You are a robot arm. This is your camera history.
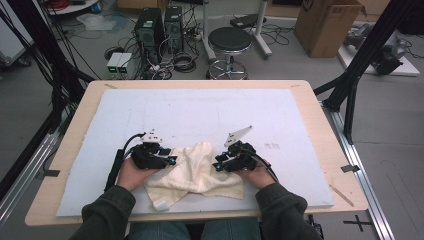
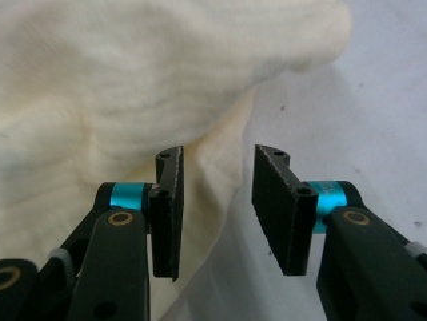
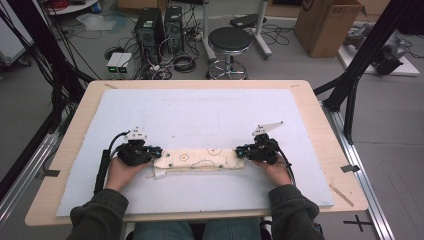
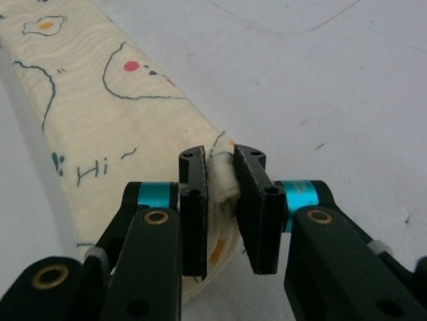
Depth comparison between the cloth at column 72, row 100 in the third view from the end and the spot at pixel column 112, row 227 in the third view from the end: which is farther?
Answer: The cloth at column 72, row 100 in the third view from the end.
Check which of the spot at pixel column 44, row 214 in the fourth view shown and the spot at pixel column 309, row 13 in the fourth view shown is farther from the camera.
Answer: The spot at pixel column 309, row 13 in the fourth view shown.
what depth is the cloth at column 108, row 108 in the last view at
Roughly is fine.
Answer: 14cm.
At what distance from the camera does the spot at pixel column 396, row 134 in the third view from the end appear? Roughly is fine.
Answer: 13cm.
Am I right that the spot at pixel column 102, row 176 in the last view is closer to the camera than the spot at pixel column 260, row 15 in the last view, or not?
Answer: Yes.
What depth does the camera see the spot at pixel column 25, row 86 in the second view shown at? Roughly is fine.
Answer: 14cm.
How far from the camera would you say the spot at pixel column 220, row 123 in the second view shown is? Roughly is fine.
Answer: 12cm.
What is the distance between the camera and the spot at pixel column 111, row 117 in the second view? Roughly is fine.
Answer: 12cm.
